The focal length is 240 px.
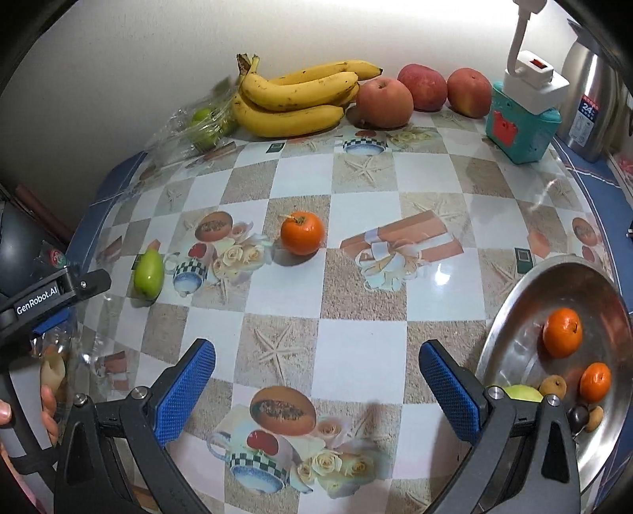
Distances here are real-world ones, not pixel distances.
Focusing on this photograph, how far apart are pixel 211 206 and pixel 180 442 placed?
0.265 m

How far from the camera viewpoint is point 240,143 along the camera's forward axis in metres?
0.321

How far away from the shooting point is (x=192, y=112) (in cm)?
36.5

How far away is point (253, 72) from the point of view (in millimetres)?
258

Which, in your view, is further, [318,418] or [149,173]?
[149,173]

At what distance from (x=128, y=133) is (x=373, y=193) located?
25.43 inches

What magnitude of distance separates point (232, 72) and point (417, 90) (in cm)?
32.4

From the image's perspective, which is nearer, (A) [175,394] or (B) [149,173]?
(A) [175,394]

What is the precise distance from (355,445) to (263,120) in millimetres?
370

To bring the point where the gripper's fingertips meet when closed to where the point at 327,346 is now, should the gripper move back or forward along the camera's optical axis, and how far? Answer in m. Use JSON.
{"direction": "forward", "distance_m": 0.047}

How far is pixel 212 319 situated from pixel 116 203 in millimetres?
403

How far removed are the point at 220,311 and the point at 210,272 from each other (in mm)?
46

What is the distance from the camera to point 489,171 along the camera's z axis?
0.203 m

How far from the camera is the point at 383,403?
14.9 cm

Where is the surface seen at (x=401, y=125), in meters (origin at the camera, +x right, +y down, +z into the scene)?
(0.109, -0.185, 0.252)

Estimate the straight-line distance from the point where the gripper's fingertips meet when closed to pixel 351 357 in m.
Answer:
0.054

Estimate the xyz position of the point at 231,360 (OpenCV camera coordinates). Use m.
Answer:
(-0.071, 0.075, 0.187)

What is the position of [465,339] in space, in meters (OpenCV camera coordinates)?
(0.113, 0.051, 0.152)

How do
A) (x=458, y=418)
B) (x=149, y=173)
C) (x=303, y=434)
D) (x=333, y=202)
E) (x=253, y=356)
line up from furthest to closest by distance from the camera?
(x=149, y=173)
(x=333, y=202)
(x=253, y=356)
(x=303, y=434)
(x=458, y=418)

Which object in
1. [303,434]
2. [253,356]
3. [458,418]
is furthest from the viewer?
[253,356]

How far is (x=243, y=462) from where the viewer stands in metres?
0.146

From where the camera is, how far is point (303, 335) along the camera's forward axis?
184mm

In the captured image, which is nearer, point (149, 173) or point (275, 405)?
point (275, 405)

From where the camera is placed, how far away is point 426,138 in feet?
0.788

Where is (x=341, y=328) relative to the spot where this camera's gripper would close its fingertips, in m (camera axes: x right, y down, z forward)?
(0.019, 0.006, 0.050)

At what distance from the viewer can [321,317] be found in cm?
18.7

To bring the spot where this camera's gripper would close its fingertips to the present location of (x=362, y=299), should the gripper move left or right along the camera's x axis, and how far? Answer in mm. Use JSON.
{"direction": "right", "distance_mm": 36}
